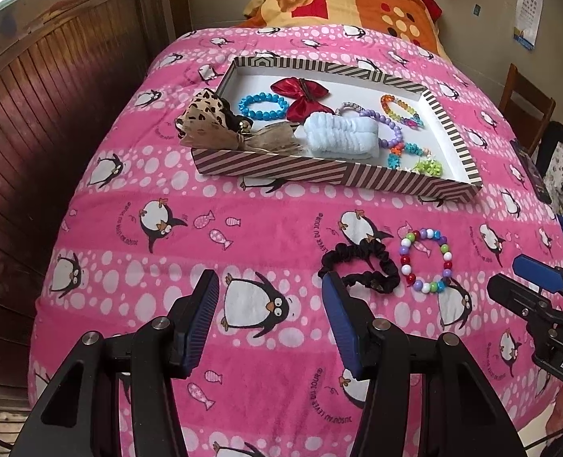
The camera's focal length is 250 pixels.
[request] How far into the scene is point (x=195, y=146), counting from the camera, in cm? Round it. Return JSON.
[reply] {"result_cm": 19}
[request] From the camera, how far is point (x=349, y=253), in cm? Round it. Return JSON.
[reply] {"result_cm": 19}
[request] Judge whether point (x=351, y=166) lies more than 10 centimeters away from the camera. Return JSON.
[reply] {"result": true}
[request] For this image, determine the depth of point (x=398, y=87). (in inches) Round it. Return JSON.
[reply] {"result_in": 12}
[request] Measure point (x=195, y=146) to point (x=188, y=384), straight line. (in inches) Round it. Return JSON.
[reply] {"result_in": 7}
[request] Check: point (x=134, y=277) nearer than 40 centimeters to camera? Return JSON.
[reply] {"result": true}
